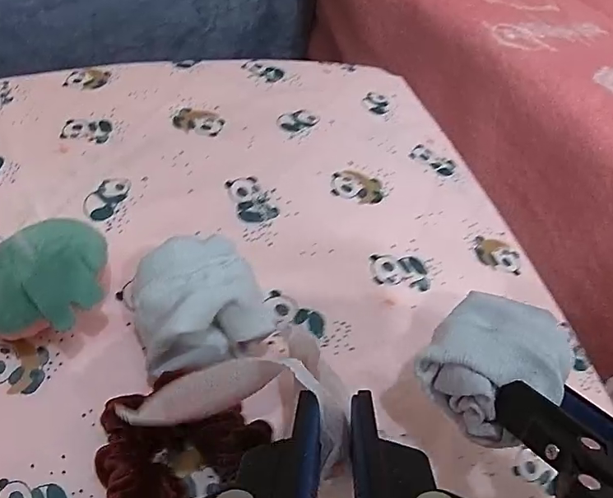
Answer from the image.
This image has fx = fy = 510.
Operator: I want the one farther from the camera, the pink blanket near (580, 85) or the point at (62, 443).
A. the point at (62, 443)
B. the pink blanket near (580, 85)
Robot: B. the pink blanket near (580, 85)
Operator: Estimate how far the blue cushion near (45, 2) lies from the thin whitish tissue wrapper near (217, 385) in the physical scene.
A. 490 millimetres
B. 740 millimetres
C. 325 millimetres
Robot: A. 490 millimetres
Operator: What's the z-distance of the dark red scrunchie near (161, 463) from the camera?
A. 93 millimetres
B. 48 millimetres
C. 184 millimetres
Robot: C. 184 millimetres
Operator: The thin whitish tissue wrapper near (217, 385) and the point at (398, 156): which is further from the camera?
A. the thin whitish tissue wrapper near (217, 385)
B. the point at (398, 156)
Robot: B. the point at (398, 156)
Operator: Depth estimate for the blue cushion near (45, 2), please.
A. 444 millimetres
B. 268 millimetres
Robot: A. 444 millimetres
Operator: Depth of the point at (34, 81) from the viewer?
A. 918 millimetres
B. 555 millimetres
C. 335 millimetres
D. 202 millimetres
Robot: C. 335 millimetres
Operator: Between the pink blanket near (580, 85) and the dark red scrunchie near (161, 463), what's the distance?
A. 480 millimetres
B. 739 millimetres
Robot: A. 480 millimetres
